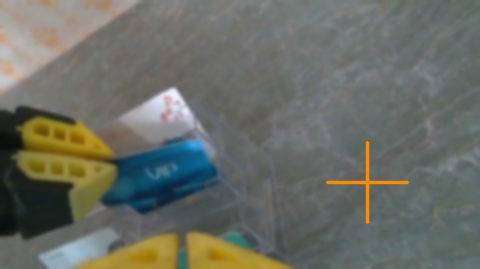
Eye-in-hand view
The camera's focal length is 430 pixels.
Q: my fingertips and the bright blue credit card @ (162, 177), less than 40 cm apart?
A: Yes.
